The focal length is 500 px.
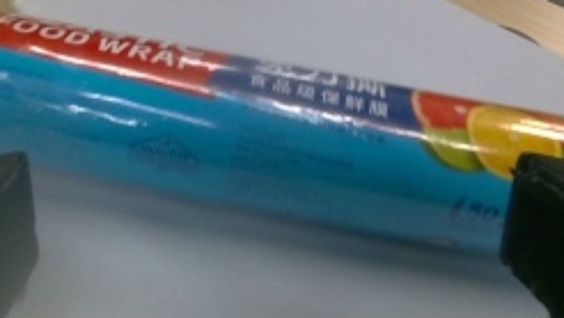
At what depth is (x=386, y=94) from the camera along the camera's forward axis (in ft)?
0.605

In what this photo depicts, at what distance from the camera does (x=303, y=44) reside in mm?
288

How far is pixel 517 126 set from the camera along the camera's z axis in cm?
18.4

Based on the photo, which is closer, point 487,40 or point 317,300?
point 317,300

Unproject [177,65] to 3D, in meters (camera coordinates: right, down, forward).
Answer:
(-0.038, -0.034, 0.175)

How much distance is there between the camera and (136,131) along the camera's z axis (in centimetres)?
16.8

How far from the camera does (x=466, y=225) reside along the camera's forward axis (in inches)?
7.30

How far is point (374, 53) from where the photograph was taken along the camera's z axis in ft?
0.964

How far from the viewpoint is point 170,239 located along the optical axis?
0.197 metres

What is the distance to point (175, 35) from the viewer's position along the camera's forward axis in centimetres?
27.5

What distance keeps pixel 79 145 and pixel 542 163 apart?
140 mm

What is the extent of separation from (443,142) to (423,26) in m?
0.164

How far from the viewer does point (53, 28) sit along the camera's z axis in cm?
17.5

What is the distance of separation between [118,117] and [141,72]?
1.8 centimetres

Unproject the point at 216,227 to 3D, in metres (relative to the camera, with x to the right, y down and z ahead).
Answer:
(-0.027, 0.028, 0.203)

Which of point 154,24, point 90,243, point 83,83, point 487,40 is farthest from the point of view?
point 487,40

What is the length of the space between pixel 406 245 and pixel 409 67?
0.118 metres

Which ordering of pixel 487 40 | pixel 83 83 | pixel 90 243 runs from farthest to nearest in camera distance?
pixel 487 40, pixel 90 243, pixel 83 83

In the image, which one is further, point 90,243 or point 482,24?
point 482,24

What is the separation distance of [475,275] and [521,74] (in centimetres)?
14.7

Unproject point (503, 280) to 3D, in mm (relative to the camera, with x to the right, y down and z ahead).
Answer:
(88, 49, 214)

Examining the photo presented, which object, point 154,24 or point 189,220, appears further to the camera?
point 154,24

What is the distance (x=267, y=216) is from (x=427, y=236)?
63 millimetres
